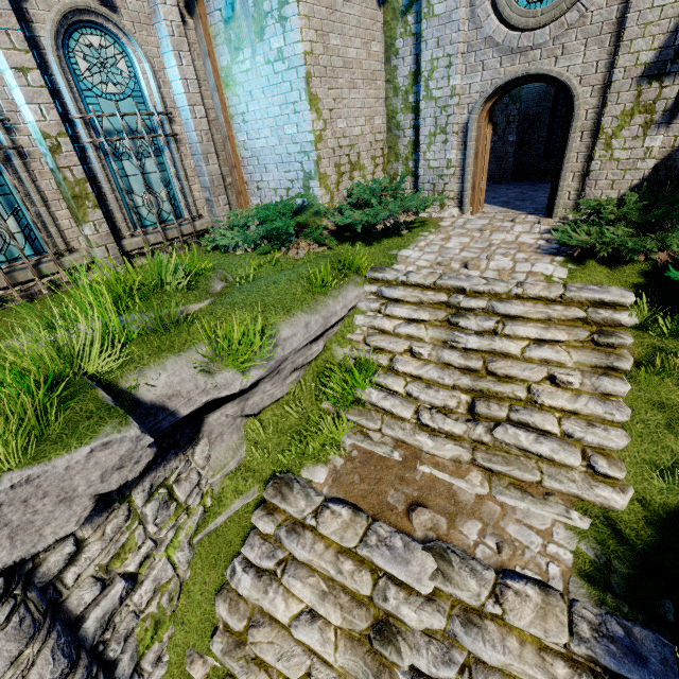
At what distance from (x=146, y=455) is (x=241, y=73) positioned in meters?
8.55

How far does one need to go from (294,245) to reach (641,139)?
7161mm

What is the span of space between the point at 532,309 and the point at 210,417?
5465mm

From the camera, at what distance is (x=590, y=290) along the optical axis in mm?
5465

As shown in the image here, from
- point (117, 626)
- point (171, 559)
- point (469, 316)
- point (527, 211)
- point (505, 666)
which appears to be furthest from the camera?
point (527, 211)

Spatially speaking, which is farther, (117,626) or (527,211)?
(527,211)

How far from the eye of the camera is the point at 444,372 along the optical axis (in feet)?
18.5

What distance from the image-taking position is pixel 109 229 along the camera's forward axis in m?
7.09

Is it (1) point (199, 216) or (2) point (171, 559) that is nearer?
(2) point (171, 559)

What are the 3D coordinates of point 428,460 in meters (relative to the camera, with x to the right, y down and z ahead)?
(1.33, 1.82, 5.09)

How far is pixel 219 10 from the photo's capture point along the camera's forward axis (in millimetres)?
7422

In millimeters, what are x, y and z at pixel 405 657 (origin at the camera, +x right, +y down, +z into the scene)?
(712, 3411, 3645)

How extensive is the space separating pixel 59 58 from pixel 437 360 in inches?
343

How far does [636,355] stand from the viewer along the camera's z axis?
5.01m

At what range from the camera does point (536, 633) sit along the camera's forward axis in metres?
3.42

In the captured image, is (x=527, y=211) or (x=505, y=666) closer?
(x=505, y=666)

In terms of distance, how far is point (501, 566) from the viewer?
400cm

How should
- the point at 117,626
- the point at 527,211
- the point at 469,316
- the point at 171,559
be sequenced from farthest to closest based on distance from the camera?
the point at 527,211, the point at 469,316, the point at 171,559, the point at 117,626

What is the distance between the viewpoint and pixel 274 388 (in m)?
5.82

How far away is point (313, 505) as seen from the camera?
4840 millimetres

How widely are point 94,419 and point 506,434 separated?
495 centimetres

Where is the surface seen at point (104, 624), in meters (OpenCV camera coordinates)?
(-2.68, 3.25, 3.87)

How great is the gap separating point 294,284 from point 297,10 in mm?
5229
